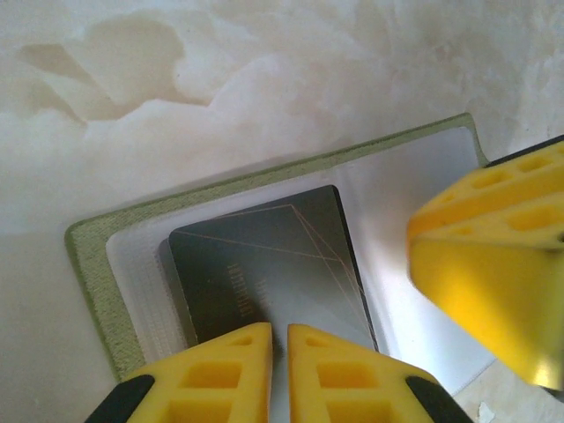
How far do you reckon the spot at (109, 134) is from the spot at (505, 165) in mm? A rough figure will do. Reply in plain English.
The distance of the spot at (109, 134) from the spot at (505, 165) is about 119 millimetres.
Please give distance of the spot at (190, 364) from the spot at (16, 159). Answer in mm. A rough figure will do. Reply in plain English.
As the crow flies, the spot at (190, 364) to the spot at (16, 159) is 61 millimetres.
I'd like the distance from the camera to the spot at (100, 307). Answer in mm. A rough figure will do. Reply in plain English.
The spot at (100, 307) is at a depth of 85 millimetres.
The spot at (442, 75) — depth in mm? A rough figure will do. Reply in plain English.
From where the picture was taken, the spot at (442, 75) is about 172 millimetres away.
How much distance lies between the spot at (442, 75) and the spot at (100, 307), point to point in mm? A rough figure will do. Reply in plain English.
A straight line from the spot at (442, 75) to the spot at (100, 307) would be 180 millimetres long.
